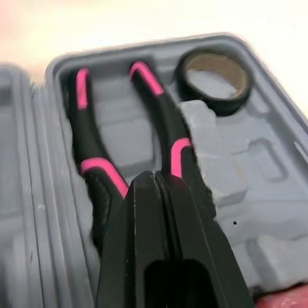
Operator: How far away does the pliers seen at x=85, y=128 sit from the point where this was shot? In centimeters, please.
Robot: 11.5 cm.
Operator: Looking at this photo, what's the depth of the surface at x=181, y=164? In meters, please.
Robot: 0.108 m.
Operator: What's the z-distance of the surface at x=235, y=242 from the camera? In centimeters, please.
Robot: 10.0 cm.
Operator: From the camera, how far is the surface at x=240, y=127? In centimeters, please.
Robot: 13.2 cm.
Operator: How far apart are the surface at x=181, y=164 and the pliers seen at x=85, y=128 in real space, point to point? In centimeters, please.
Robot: 4.7 cm.
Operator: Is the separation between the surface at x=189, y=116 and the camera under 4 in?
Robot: No.
